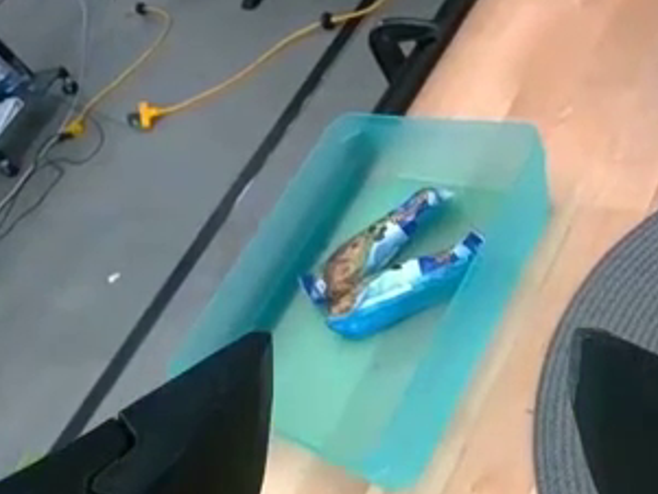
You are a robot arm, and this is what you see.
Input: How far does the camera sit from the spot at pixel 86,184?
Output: That's 2.88 metres.
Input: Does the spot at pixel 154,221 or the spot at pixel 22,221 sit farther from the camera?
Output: The spot at pixel 22,221 is more distant.
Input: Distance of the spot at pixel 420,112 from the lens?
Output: 0.65 metres from the camera.
